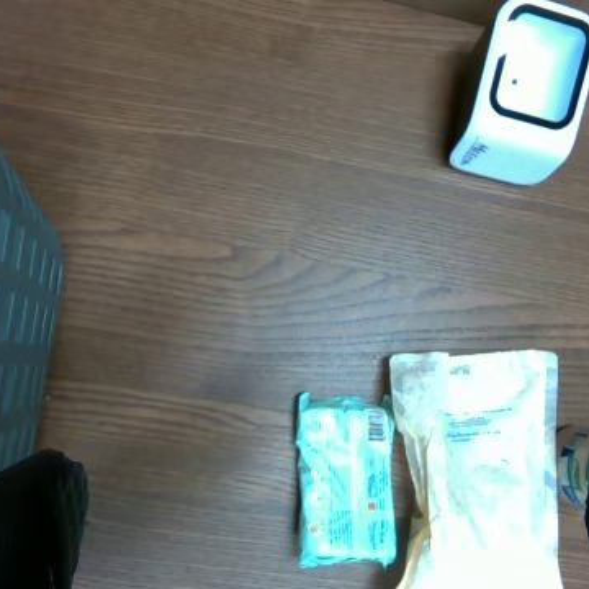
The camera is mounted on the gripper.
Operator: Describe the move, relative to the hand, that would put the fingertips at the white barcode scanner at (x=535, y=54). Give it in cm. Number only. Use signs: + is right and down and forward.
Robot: +15.9, -6.0, +38.5
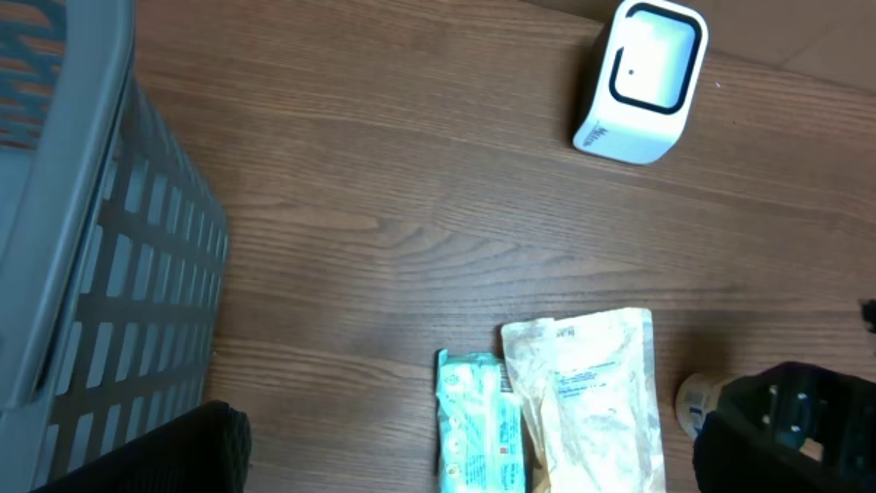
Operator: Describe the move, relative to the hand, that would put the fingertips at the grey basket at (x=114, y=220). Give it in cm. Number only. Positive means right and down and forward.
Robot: -13.8, -0.7, +10.1
